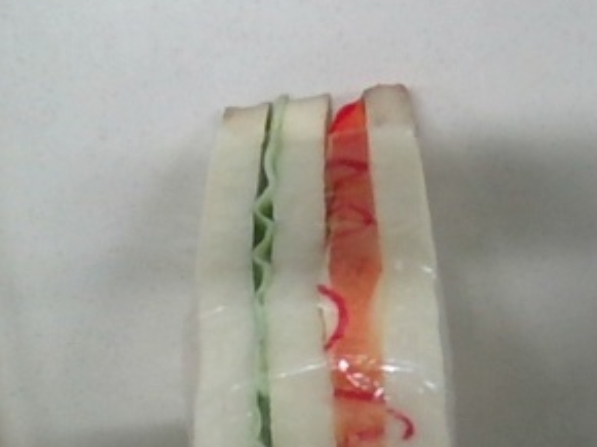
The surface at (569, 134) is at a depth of 0.200 metres.
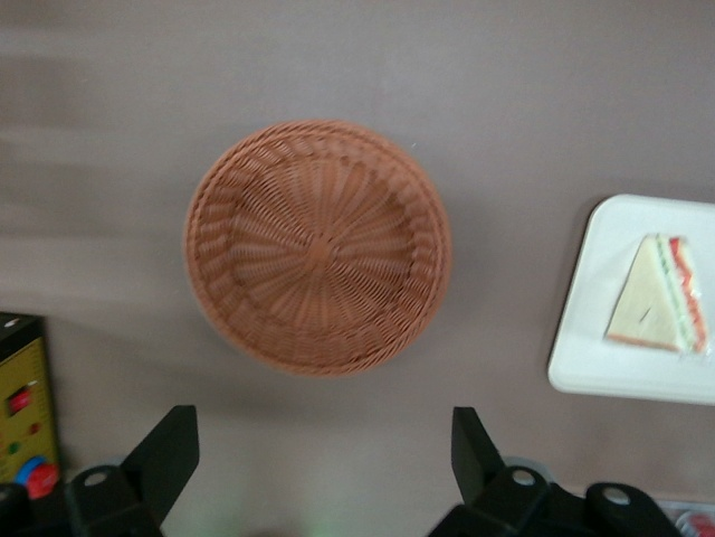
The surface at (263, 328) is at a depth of 0.534 metres.
